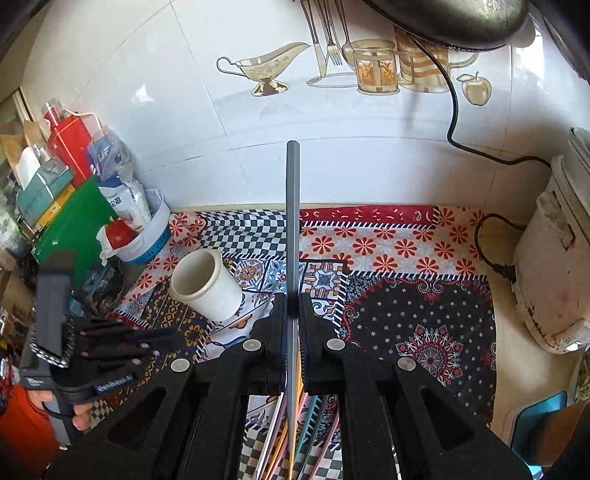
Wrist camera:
As far as I can tell, the point at [383, 390] is 0.062 m from the camera.
As far as I can tell, the point at [440, 165] is 0.269 m from the camera.
As far as I can tell, the point at [131, 116] is 0.331 m from the camera.
As far as I can tell, the point at [313, 370] is 0.070 m from the camera.
As far as I can tell, the point at [420, 218] is 0.341 m from the camera.
